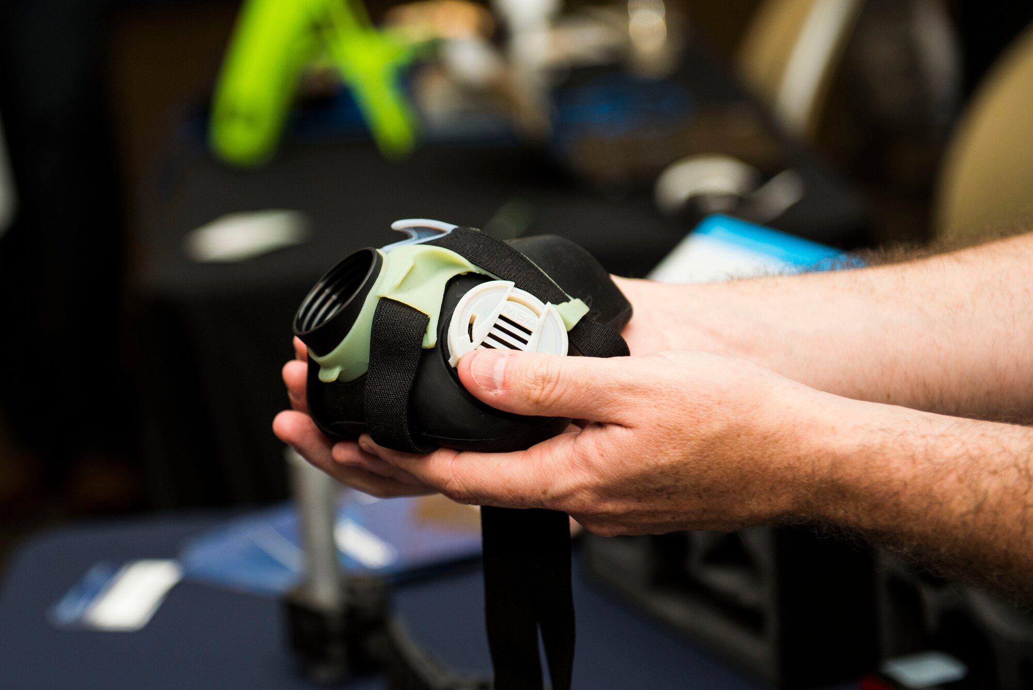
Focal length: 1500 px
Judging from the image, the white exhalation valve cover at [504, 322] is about 4.7 centimetres long.
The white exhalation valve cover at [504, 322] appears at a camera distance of 61.7 centimetres.
